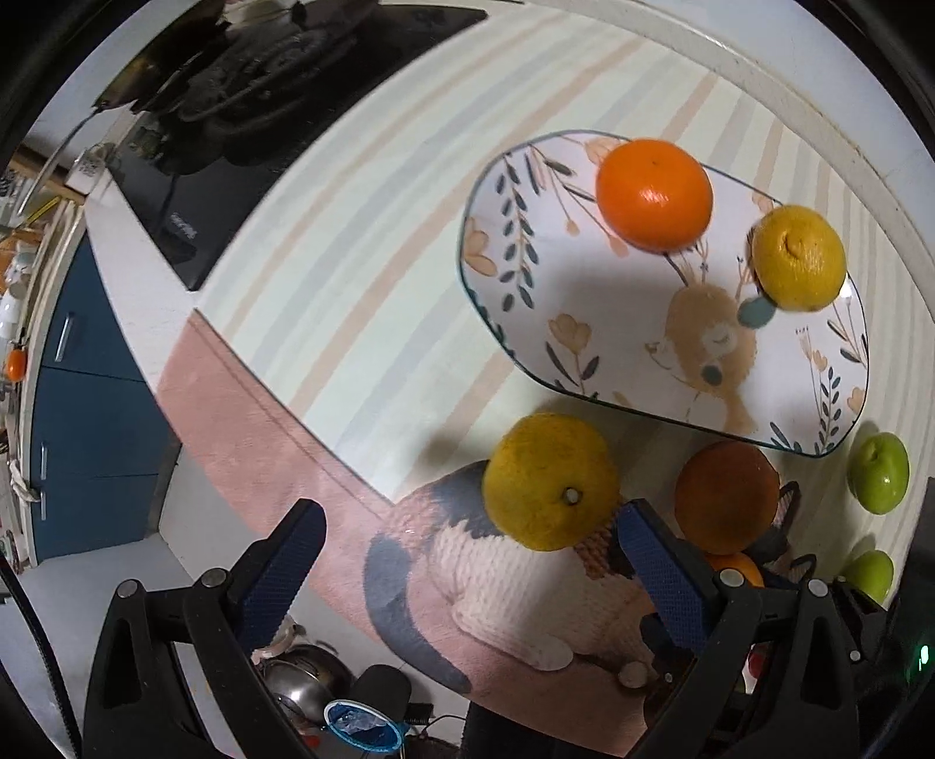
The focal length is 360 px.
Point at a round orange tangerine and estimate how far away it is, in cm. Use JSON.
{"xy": [654, 196], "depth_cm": 12.8}
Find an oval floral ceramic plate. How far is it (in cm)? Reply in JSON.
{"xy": [679, 338], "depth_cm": 16.4}
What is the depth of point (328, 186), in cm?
20.7
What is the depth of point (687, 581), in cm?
6.5
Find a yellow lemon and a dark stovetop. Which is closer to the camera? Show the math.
Yellow lemon: pixel (550, 475), depth ≈ 12.2 cm
Dark stovetop: pixel (225, 151), depth ≈ 22.9 cm
Compare the depths: 12.2 < 22.9
Closer to the camera: yellow lemon
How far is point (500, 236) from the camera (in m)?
0.170
